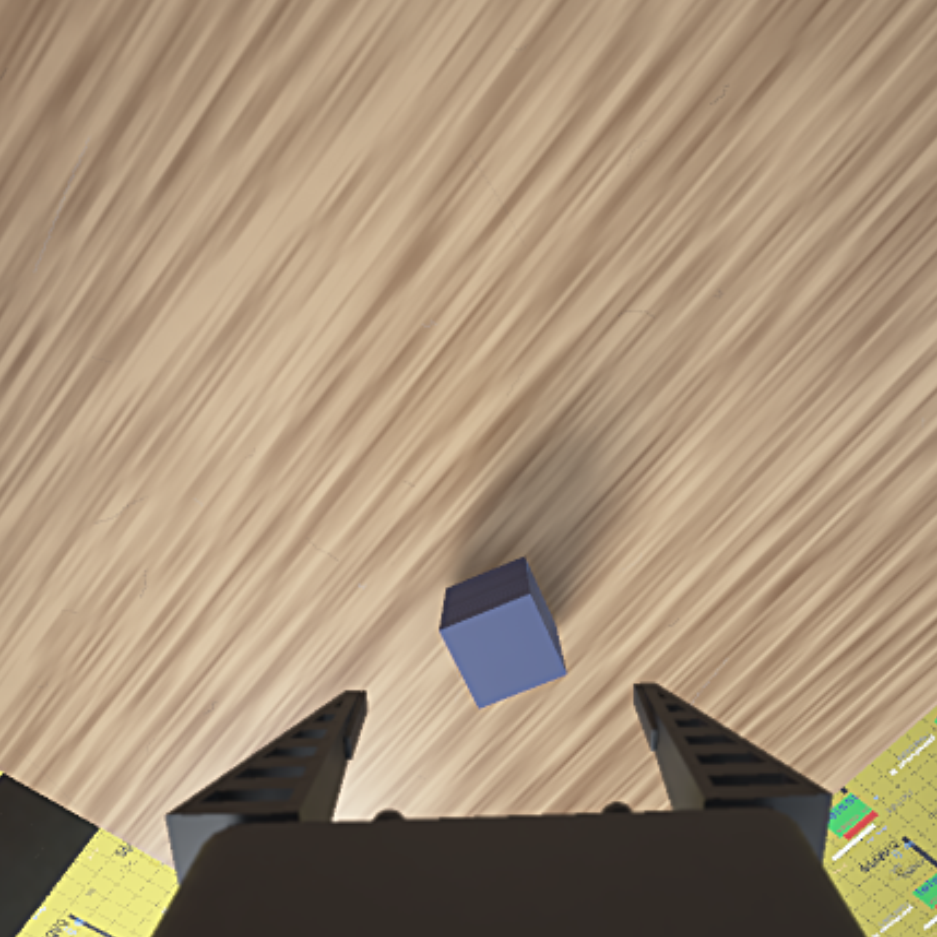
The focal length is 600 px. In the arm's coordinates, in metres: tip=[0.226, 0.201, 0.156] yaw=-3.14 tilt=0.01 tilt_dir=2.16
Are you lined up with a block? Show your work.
Block: pixel (501, 634)
Spot straight below the gripper: (496, 530)
Offset right in the image ≈ 0.002 m
Offset up in the image ≈ -0.028 m
Image right, in the arm's axes = (cos(yaw), sin(yaw)) = (cos(-3.14), sin(-3.14)) = (-1.000, -0.002)
Image up, in the arm's axes = (-sin(yaw), cos(yaw)) = (0.002, -1.000)
Move = offset right × image right + offset up × image up = 0.002 × (-1.000, -0.002) + (-0.028) × (0.002, -1.000) = (-0.002, 0.028) m
New position = tip + move = (0.226, 0.201) + (-0.002, 0.028) = (0.224, 0.229) m
Length of the move = √((-0.002)² + 0.028²) = 0.028 m
Lined up (within 0.02 m)? 0.028 ≥ 0.02, so no
